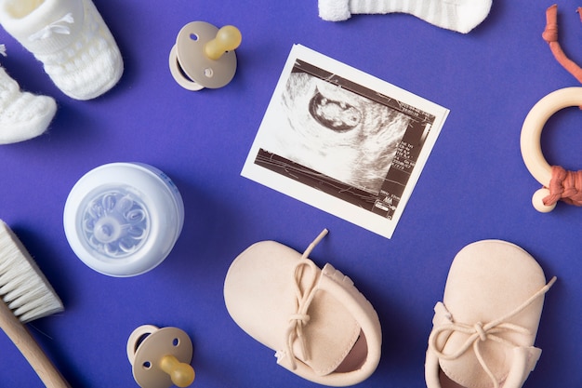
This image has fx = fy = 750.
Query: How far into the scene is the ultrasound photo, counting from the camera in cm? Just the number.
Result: 50.2
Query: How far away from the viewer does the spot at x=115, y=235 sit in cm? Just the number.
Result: 44.5
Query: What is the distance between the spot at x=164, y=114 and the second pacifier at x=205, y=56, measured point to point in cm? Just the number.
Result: 4.8
